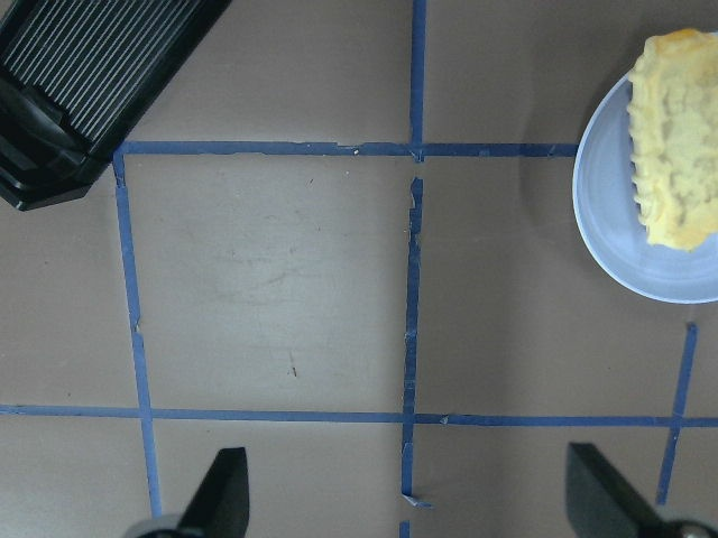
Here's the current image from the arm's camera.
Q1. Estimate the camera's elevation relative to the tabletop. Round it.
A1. about 42 centimetres

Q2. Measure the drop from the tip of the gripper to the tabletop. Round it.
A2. about 28 centimetres

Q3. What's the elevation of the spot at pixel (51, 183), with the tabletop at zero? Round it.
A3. about 4 centimetres

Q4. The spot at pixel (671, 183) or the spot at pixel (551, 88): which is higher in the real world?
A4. the spot at pixel (671, 183)

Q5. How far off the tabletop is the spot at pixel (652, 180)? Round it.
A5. about 5 centimetres

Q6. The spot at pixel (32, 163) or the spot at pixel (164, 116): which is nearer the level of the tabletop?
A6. the spot at pixel (164, 116)

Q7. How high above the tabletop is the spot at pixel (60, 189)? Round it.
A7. about 4 centimetres

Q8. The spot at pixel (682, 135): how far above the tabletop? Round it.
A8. about 5 centimetres

